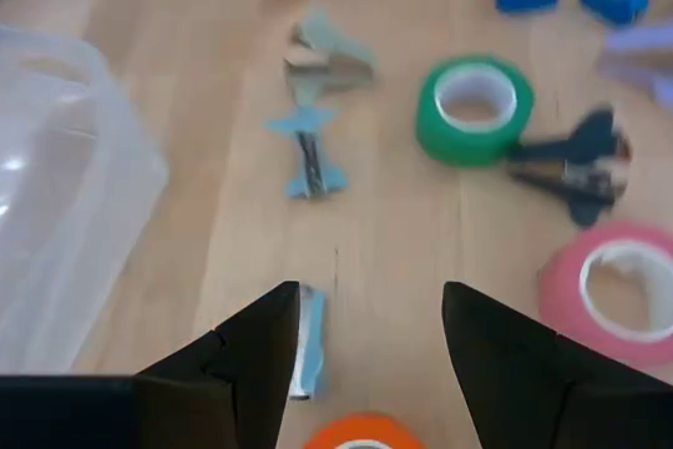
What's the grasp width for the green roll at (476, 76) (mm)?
Probably around 58 mm.
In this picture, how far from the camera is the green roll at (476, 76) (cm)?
That's 22.6 cm.
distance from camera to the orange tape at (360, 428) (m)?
It's 0.162 m away.
